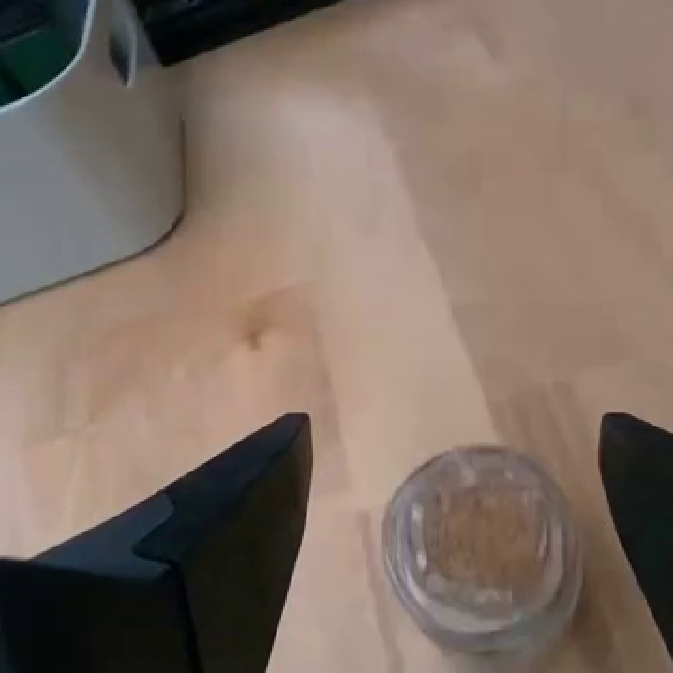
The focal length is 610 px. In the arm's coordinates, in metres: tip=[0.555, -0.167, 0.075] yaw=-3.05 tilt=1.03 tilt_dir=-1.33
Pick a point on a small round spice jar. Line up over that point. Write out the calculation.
Small round spice jar: pixel (480, 537)
Spot straight below the gripper: (465, 484)
Gap right in the picture ≈ 0.002 m
Gap up in the picture ≈ -0.010 m
Picture right, in the arm's axes = (cos(yaw), sin(yaw)) = (cos(-3.05), sin(-3.05)) = (-0.996, -0.091)
Picture up, in the arm's axes = (-sin(yaw), cos(yaw)) = (0.091, -0.996)
Move = gap right × picture right + gap up × picture up = 0.002 × (-0.996, -0.091) + (-0.010) × (0.091, -0.996) = (-0.003, 0.010) m
Goal = tip + move = (0.555, -0.167) + (-0.003, 0.010) = (0.552, -0.157) m
Length of the move = √((-0.003)² + 0.010²) = 0.010 m
Lined up to begin with (within 0.02 m)? 0.010 < 0.02, so yes
